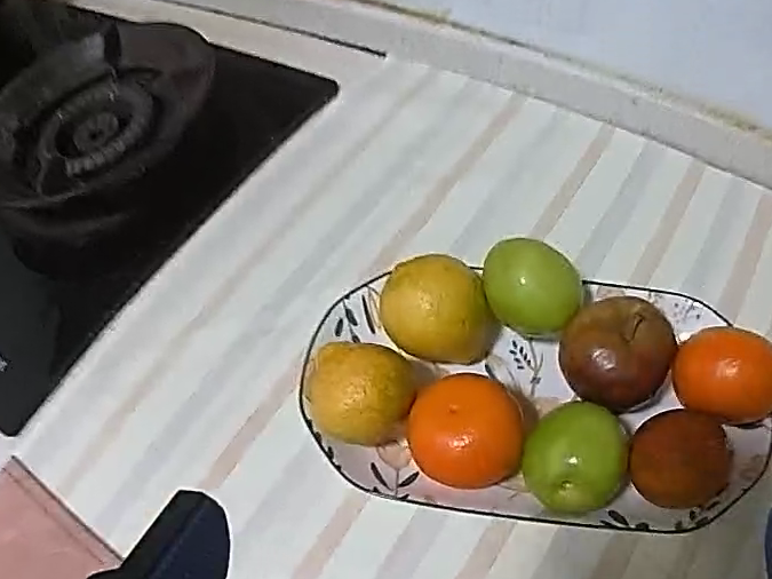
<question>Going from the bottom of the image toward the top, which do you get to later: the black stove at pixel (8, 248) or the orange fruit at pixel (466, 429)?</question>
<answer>The black stove</answer>
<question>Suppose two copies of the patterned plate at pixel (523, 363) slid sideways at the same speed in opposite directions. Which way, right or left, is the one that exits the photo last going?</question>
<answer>Left</answer>
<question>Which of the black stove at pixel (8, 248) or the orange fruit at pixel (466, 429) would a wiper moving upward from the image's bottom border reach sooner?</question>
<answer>The orange fruit</answer>
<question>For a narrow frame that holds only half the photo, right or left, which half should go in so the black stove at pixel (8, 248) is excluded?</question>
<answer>Right</answer>
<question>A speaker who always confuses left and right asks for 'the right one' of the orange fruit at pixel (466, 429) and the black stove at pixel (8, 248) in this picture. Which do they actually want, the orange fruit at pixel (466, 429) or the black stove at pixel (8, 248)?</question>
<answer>The black stove</answer>
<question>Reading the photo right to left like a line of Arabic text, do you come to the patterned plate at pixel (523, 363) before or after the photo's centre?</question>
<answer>Before</answer>
